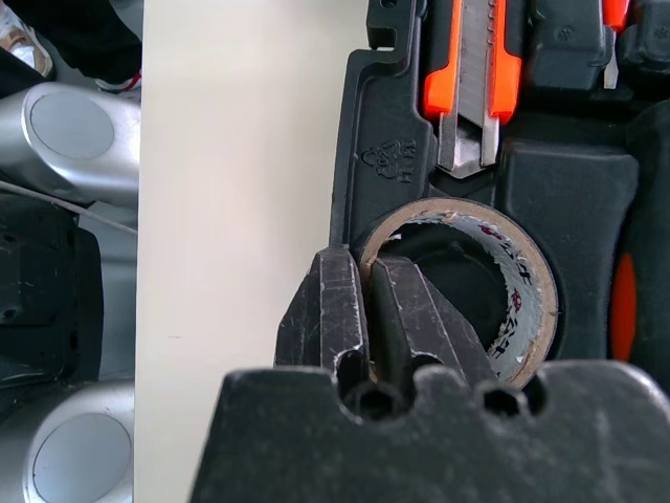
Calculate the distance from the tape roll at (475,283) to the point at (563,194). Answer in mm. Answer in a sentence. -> Between the tape roll at (475,283) and the point at (563,194), the distance is 34 mm.
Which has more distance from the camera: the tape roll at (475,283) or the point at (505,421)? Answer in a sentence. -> Of the point at (505,421) and the tape roll at (475,283), the one sitting further away is the tape roll at (475,283).
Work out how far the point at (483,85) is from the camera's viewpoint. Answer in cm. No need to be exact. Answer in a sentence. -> The point at (483,85) has a depth from the camera of 13 cm.
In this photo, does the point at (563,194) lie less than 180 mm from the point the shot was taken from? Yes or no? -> Yes.
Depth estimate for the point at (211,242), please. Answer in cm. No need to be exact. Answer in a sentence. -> Measured from the camera, the point at (211,242) is 14 cm away.
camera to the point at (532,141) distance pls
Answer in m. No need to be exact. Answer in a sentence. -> From where the picture was taken, the point at (532,141) is about 0.12 m away.
